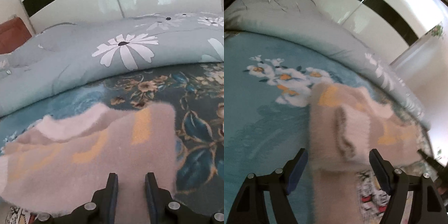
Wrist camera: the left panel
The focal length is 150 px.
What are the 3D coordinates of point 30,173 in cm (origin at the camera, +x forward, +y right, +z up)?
(19.3, -12.7, -8.6)

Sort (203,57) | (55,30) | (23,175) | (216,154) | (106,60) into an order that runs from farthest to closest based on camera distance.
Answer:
(55,30) > (106,60) > (203,57) > (23,175) > (216,154)

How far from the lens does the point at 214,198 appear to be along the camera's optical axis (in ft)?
0.353

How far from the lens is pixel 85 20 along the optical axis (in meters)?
1.378

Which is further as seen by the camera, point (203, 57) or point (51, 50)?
point (51, 50)

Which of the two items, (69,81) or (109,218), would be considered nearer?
(109,218)

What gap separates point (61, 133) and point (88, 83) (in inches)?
7.89

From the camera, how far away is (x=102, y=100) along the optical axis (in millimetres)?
322

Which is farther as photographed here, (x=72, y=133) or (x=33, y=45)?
(x=33, y=45)

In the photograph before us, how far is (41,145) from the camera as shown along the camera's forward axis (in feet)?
0.772

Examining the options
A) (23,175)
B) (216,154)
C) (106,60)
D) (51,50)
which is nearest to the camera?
(216,154)

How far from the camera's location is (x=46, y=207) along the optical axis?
0.146 metres

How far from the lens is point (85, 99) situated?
0.356 meters

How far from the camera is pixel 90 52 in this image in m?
0.436

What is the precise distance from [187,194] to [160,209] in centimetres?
8.1

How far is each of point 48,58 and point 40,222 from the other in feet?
2.558

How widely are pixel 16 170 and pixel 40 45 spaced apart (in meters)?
0.992

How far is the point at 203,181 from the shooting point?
0.416 feet

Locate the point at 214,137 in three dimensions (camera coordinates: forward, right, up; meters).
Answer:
(0.161, 0.131, -0.029)

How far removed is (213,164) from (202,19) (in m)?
0.639

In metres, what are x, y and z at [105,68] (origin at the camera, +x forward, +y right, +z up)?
(0.367, -0.019, 0.108)

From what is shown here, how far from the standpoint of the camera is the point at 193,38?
293mm

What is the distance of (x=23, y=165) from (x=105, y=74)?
0.907ft
